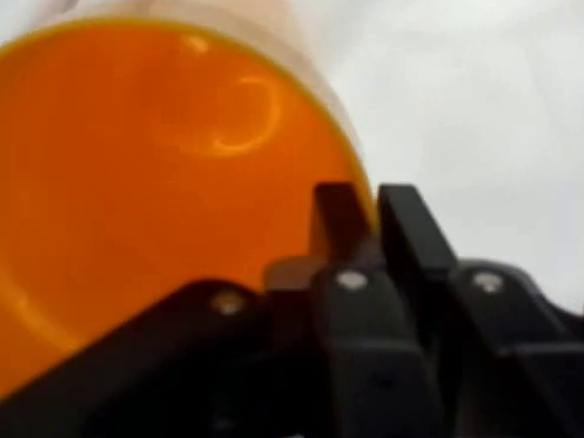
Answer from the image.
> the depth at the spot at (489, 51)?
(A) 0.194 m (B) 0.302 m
(B)
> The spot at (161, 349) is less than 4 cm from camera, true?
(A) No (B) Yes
(A)
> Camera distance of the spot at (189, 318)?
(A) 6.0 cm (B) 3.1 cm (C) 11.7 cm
(C)
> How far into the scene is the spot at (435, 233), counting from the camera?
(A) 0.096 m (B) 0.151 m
(B)
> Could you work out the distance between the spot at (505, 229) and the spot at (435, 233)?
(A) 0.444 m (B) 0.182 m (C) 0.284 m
(B)
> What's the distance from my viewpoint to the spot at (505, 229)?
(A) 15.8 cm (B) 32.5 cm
(B)
